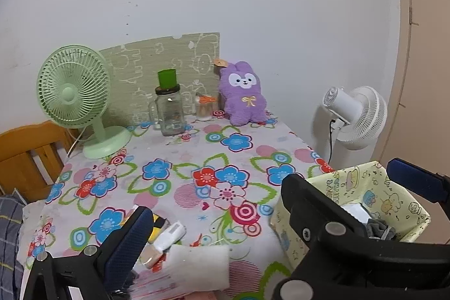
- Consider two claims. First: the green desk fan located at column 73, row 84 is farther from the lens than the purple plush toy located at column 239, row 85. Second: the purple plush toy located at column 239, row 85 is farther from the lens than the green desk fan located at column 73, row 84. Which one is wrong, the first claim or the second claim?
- the first claim
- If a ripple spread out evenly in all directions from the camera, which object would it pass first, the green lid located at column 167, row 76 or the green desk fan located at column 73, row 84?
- the green desk fan
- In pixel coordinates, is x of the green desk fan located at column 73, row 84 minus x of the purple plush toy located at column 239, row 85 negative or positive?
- negative
